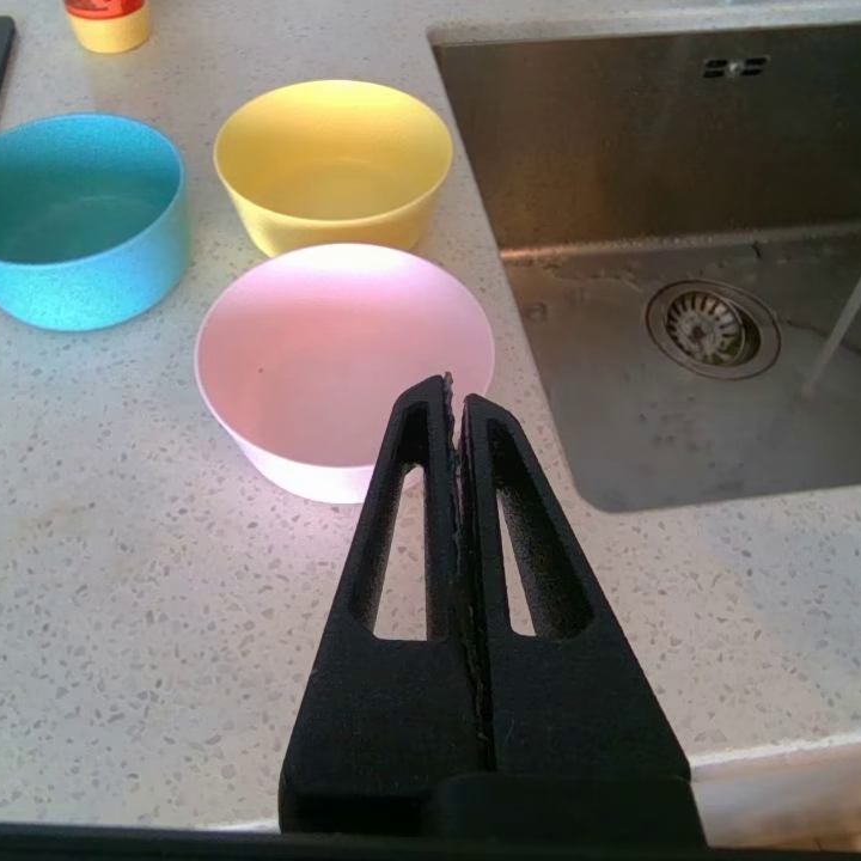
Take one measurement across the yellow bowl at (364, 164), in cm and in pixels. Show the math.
True span ≈ 12.0 cm
Endpoints: (218, 171), (451, 161)
Apparent span = √((451 − 218)² + (171 − 161)²) = 233 px
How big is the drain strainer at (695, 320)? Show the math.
True span ≈ 11.9 cm
Endpoints: (653, 299), (774, 359)
Apparent span = √((774 − 653)² + (359 − 299)²) = 135 px
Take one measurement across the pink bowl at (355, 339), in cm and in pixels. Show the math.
True span ≈ 11.7 cm
Endpoints: (238, 443), (438, 267)
Apparent span = √((438 − 238)² + (443 − 267)²) = 266 px
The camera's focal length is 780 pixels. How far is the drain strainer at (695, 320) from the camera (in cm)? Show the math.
Distance from the camera = focal length × true span ÷ apparent span = 780 × 11.9 ÷ 135 = 68.8 cm
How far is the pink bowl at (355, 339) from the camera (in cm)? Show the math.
Distance from the camera = focal length × true span ÷ apparent span = 780 × 11.7 ÷ 266 = 34.3 cm
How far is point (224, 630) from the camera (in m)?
0.30
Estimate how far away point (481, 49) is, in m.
0.58
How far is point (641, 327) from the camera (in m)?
0.71
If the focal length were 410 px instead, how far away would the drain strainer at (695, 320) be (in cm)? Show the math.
Distance from the camera = focal length × true span ÷ apparent span = 410 × 11.9 ÷ 135 = 36.1 cm
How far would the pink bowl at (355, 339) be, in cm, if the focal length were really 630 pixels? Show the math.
Distance from the camera = focal length × true span ÷ apparent span = 630 × 11.7 ÷ 266 = 27.7 cm
